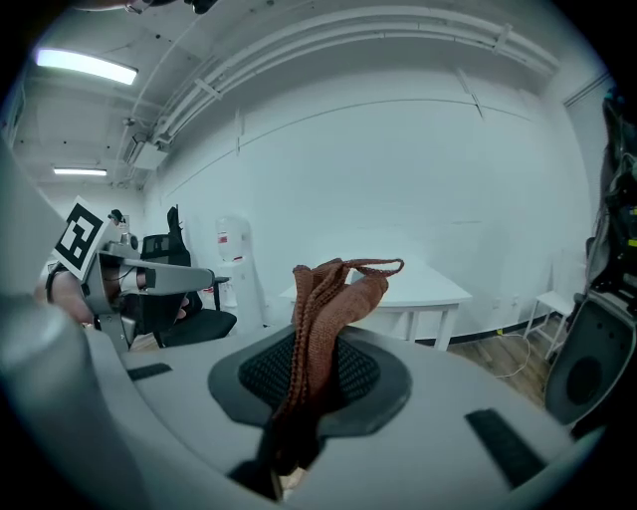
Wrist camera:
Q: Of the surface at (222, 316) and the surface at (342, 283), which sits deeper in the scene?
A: the surface at (222, 316)
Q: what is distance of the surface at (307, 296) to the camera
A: 0.10 metres
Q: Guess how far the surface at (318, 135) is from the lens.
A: 1.16 metres
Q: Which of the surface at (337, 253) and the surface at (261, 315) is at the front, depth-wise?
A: the surface at (337, 253)
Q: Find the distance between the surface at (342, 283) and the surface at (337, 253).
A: 1.13 metres
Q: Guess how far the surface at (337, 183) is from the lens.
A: 1.16 metres
